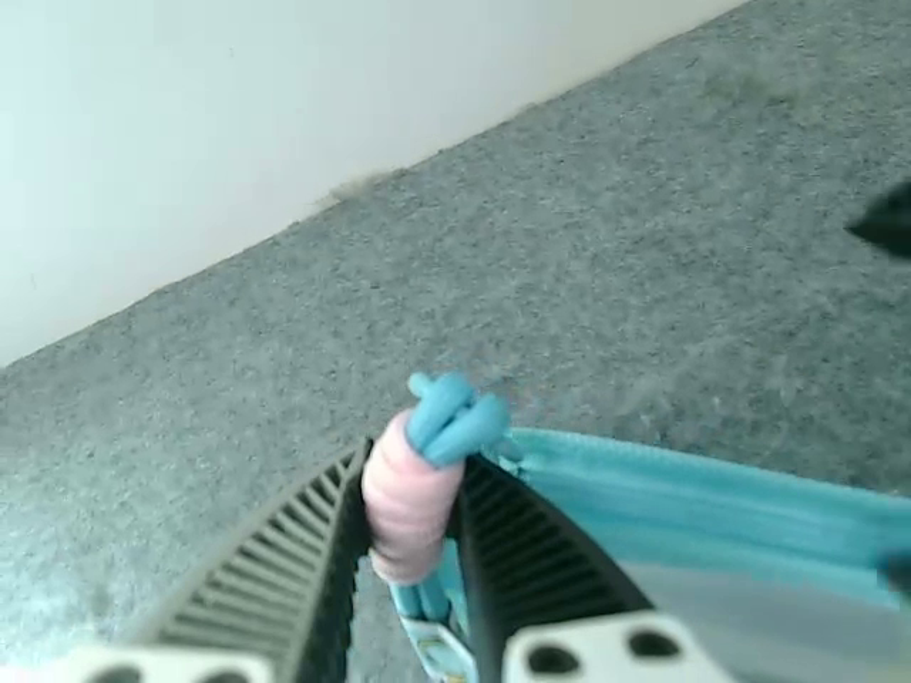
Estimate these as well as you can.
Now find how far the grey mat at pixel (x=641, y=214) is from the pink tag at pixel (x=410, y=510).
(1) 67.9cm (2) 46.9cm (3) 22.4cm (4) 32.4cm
4
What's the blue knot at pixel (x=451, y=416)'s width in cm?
1.4cm
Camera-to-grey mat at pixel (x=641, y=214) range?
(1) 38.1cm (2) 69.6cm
1
